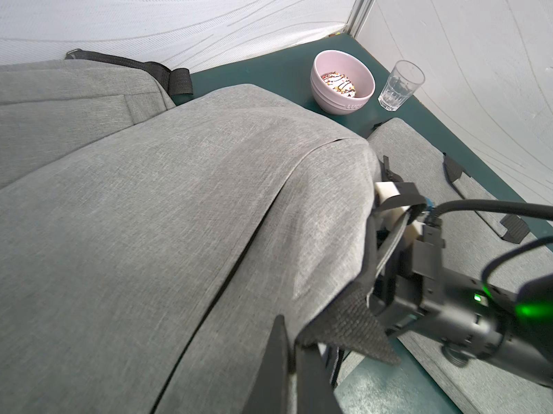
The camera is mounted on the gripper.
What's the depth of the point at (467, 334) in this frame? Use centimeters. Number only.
16.0
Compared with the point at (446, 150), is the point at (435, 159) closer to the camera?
yes
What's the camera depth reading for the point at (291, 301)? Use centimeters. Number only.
9.5
